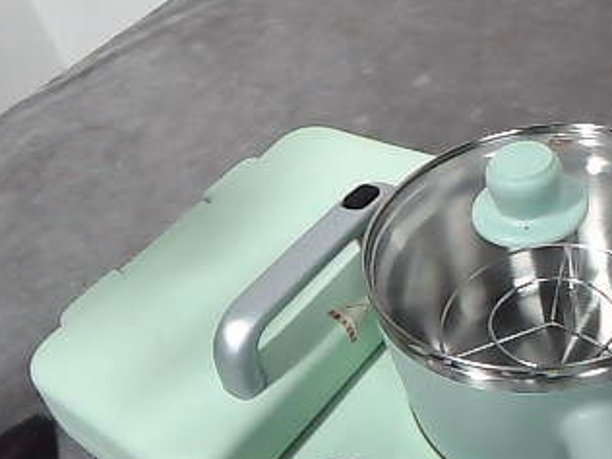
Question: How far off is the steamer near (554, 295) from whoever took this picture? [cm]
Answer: The z-distance from the camera to the steamer near (554, 295) is 39.3 centimeters.

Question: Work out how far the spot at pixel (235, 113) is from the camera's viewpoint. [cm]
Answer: From the viewpoint of this photo, the spot at pixel (235, 113) is 82.0 centimeters away.

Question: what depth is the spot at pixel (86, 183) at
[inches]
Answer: Along the camera's viewing axis, the spot at pixel (86, 183) is 31.5 inches out.

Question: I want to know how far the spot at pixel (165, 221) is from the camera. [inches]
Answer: Relative to the camera, the spot at pixel (165, 221) sits at a depth of 28.3 inches.

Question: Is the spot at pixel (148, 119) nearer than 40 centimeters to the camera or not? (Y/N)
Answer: N

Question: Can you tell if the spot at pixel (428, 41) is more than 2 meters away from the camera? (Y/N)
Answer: N

